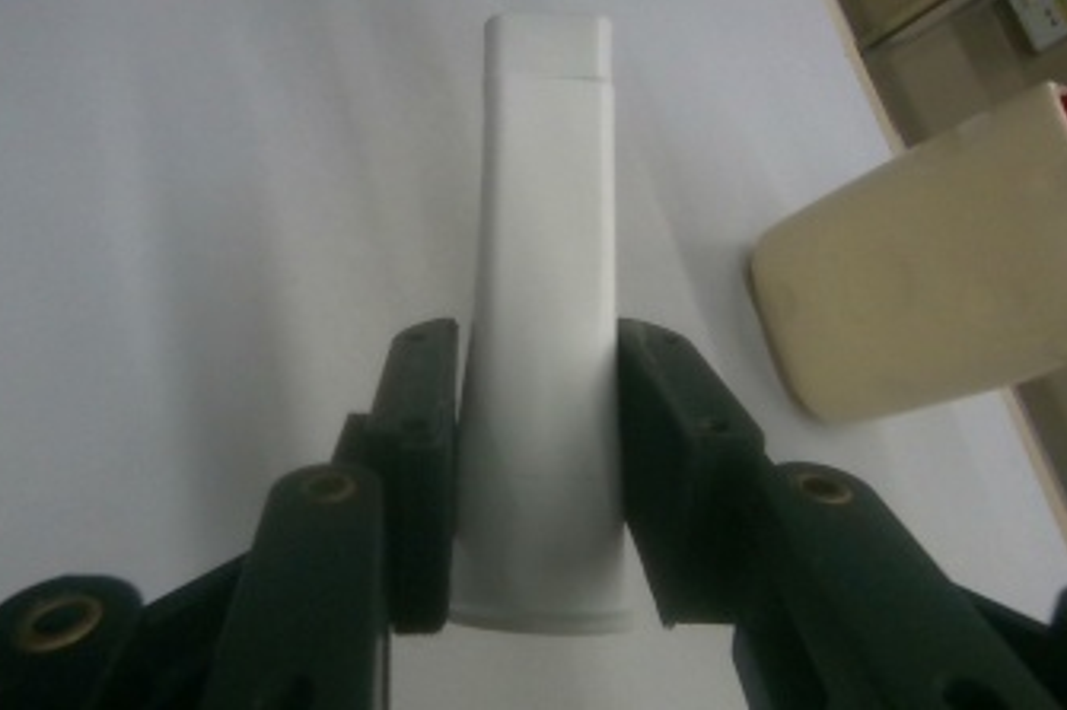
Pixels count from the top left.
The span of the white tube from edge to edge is 17 mm.
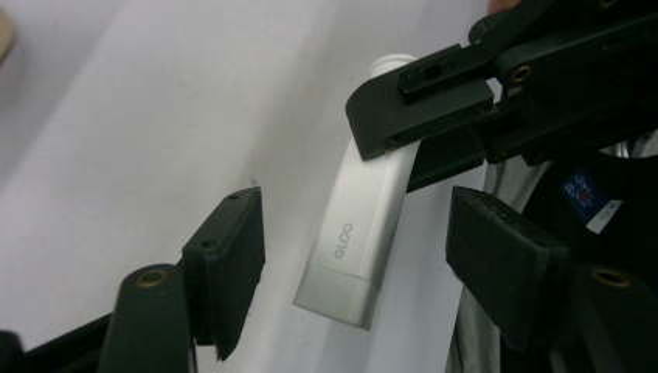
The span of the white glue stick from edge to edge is 20 mm.
